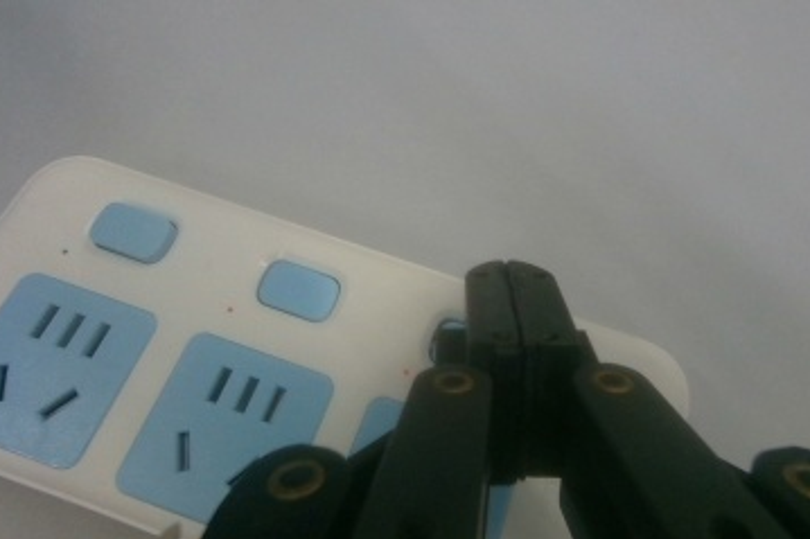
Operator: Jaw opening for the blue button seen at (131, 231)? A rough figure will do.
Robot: 12 mm
